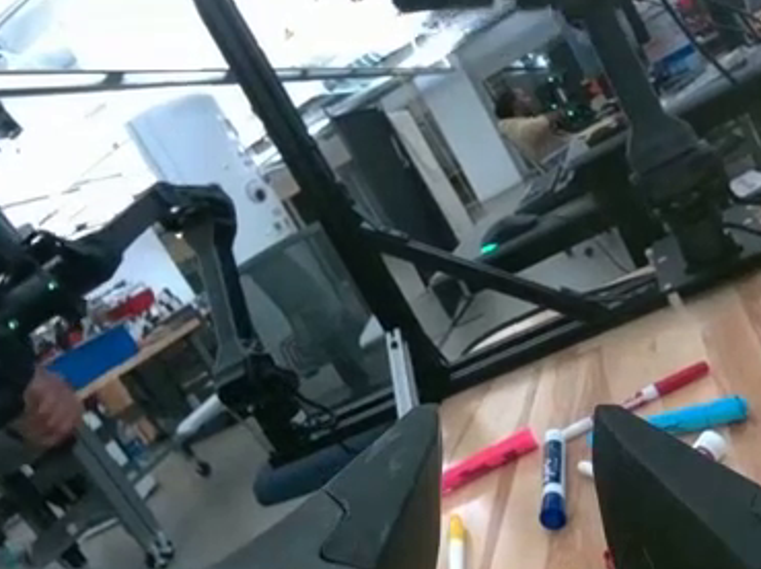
Does the end effector need a leftward or rightward shift to align with the markers at (554, 483)?
right

Up or down relative to the camera picture to get the arm pointing at the markers at (554, 483)?
down

